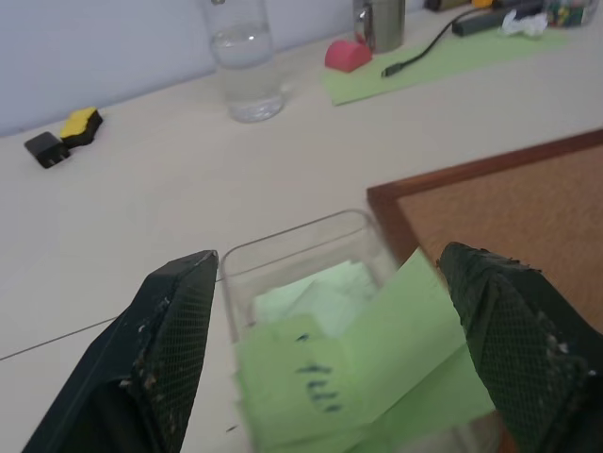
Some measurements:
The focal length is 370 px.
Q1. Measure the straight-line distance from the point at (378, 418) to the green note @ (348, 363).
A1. 3.6 cm

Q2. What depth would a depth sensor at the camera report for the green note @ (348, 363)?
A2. 20.1 cm

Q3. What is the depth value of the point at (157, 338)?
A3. 6.4 cm

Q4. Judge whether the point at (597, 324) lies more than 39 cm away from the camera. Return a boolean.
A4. False

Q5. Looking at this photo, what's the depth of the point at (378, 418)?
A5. 17.0 cm

